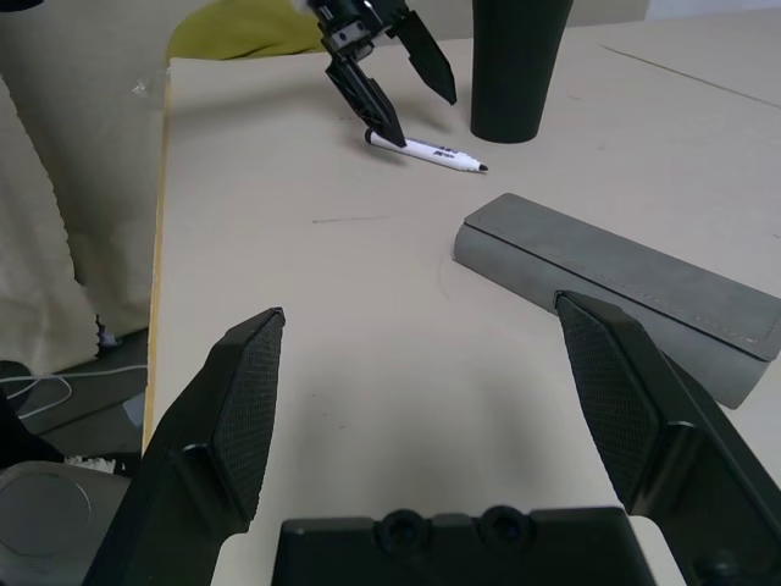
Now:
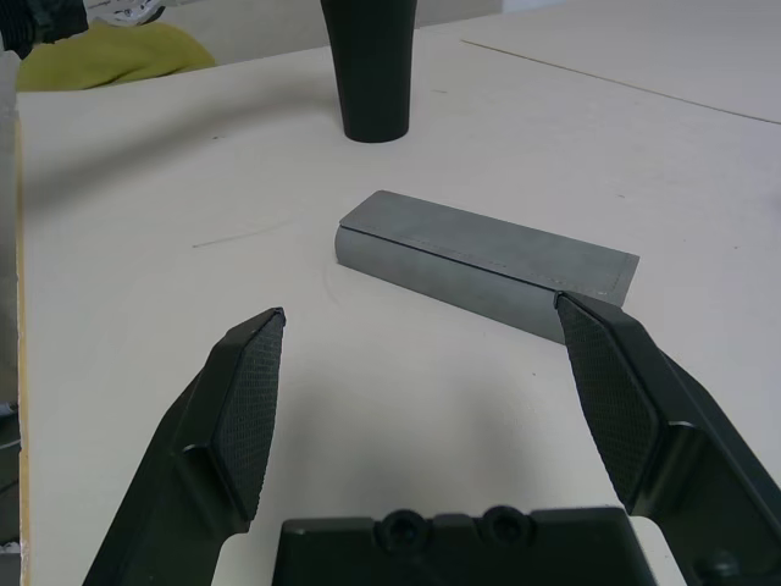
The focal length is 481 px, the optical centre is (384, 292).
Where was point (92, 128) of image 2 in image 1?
[231, 97]
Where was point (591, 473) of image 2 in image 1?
hidden
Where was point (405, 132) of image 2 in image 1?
[533, 136]
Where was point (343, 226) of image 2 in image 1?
[467, 224]
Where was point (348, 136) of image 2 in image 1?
[474, 133]
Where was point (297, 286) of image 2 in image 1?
[410, 277]
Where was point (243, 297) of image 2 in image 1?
[357, 279]
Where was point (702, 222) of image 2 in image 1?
out of view
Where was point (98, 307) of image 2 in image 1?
[223, 266]
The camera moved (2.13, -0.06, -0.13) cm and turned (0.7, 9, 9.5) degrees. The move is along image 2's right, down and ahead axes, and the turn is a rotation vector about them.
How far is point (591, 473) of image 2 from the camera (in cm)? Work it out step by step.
In image 1: hidden, so can't triangulate
Depth by eye ≈ 19.4 cm
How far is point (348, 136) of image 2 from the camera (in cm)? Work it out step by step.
In image 1: (474, 133)
Lens distortion: small
Without the rotation = (474, 133) rotated by (-0.7, -9, -9.5) degrees = (371, 135)
Shift in x = 371 − 348 = 23 px
Pixels from centre = 371 − 384 = -13 px
Depth = (focal length × move right − pixels from centre × move ahead) ÷ shift = (481 × 2.13 − (-13) × (-0.13)) ÷ 23 = (1024.53 − 1.69) ÷ 23 = 1022.84 ÷ 23 = 44.5 cm
